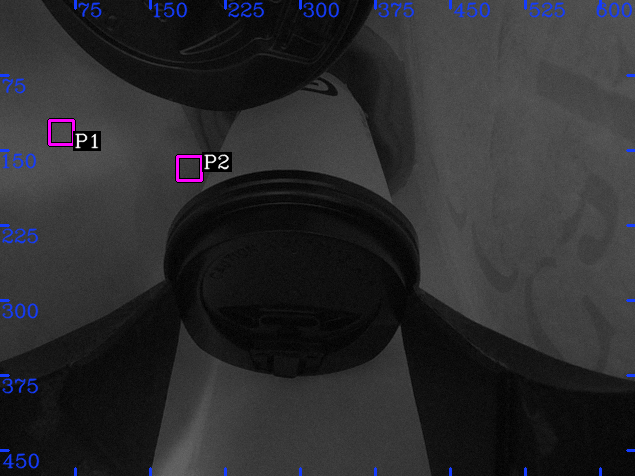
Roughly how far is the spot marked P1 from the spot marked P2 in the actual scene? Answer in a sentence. My estimate is 7.1 cm.
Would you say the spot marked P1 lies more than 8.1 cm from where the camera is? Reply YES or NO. YES
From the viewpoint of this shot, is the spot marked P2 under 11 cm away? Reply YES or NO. NO
